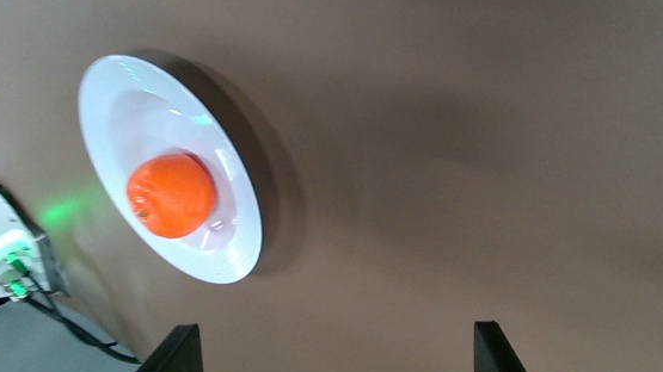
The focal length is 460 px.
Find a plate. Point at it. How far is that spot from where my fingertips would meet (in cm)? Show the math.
Where the fingertips would meet: at (339, 329), depth ≈ 16.4 cm
Plate: at (140, 115), depth ≈ 41.1 cm
Ahead = object depth − fingertip depth = 41.1 − 16.4 = 24.7 cm
Right of the fingertips ≈ -19.4 cm
Down from the fingertips ≈ -10.2 cm
Total distance = √(ahead² + right² + down²) = √(24.7² + (-19.4)² + (-10.2)²) = 33.0 cm
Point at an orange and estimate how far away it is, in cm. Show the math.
Location: (171, 190)
Edge pixels: (137, 217), (207, 171)
Size in the image = √((207 − 137)² + (217 − 171)²) = 84 px
True size ≈ 6.9 cm
Depth = focal length × true size ÷ size in the image = 460 × 6.9 ÷ 84 = 37.8 cm
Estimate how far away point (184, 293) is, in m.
0.563
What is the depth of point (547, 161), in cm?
25.0
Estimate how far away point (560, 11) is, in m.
0.215
